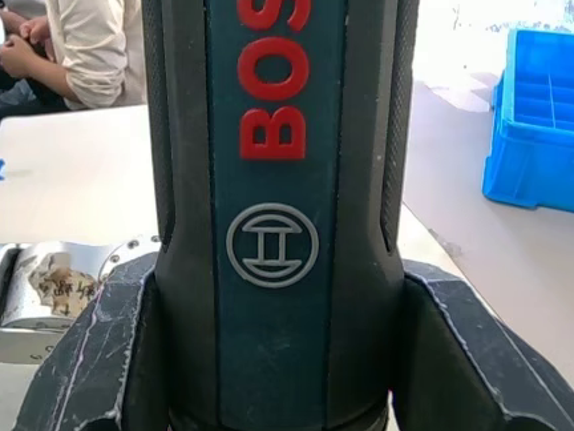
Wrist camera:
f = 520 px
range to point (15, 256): 26.1cm
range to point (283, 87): 6.2cm
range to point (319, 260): 6.9cm
